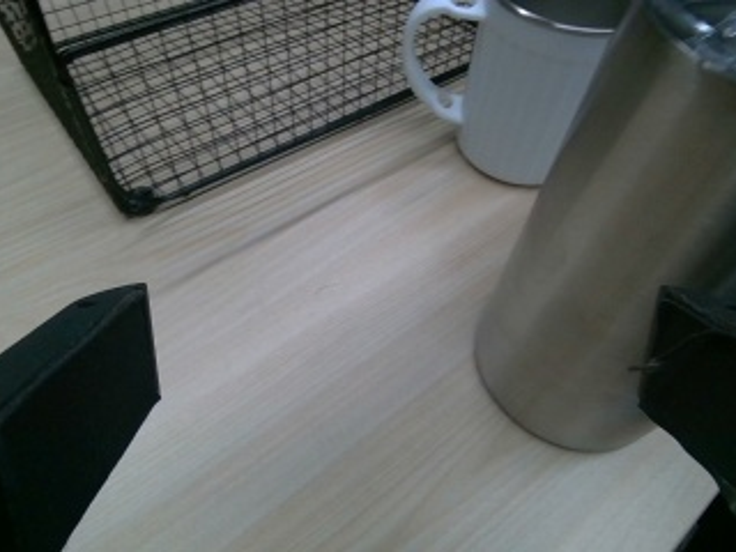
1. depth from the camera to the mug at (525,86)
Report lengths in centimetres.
around 25.9 centimetres
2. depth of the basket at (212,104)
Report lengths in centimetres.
around 34.2 centimetres
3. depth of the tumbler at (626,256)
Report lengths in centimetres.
around 14.1 centimetres
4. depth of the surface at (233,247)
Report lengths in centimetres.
around 27.3 centimetres
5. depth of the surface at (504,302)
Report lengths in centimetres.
around 20.5 centimetres
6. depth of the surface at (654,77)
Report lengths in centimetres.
around 11.5 centimetres
